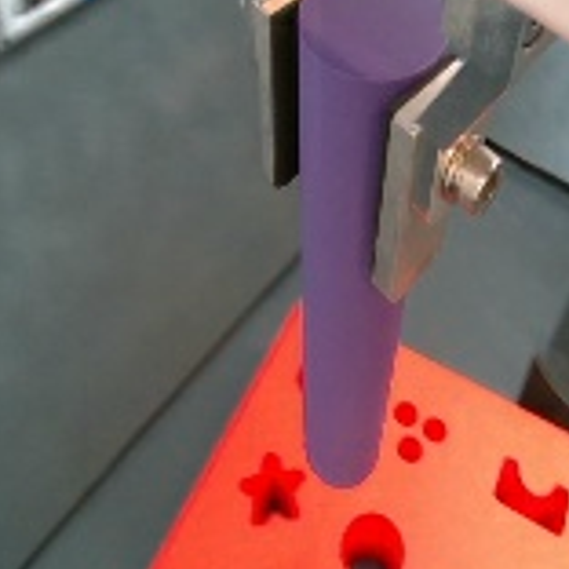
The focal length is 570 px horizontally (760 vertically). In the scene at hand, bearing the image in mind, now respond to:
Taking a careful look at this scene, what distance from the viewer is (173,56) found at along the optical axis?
1.497 feet

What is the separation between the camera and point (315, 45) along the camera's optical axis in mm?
126

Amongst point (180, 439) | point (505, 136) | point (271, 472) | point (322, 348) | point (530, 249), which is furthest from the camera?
point (505, 136)

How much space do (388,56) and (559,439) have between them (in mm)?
293

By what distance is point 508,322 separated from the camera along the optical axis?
18.30 inches

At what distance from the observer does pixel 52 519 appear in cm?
38.5

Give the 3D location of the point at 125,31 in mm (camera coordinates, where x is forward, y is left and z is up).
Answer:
(438, 118, 142)

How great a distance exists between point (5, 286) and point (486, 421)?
12.65 inches

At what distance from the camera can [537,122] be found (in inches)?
21.72

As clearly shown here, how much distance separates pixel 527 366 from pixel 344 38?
372 millimetres

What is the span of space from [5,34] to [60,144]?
0.645 ft

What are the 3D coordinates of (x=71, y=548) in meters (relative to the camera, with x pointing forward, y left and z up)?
(0.382, 0.143, -0.133)

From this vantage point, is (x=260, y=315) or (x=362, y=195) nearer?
(x=362, y=195)

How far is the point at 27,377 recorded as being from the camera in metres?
0.384

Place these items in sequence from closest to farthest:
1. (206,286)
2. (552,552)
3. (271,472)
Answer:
(552,552) → (271,472) → (206,286)

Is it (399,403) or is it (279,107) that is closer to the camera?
(279,107)

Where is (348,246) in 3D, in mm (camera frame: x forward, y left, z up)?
(163, -18, 8)

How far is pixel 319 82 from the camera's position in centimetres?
13.1

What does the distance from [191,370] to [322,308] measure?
28.2cm

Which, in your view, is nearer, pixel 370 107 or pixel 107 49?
pixel 370 107

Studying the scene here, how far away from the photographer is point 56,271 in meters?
0.400

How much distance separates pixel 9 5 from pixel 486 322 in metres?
0.475

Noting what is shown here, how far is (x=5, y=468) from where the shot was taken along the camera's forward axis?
372 millimetres
